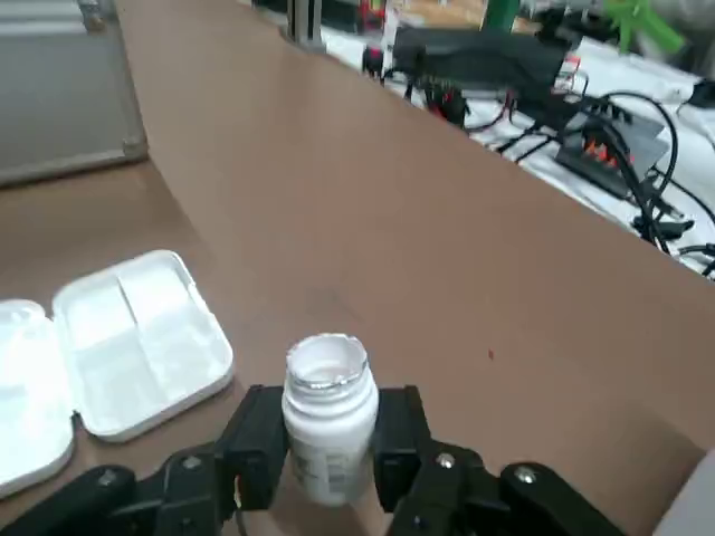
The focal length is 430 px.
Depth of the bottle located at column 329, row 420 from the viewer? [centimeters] 11.7 centimeters
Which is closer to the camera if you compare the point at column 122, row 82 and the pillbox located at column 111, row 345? The pillbox located at column 111, row 345
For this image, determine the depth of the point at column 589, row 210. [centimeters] 42.8 centimeters
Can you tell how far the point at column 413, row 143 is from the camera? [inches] 19.1 inches
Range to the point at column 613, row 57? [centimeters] 91.4 centimeters
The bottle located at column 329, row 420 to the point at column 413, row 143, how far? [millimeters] 418 millimeters
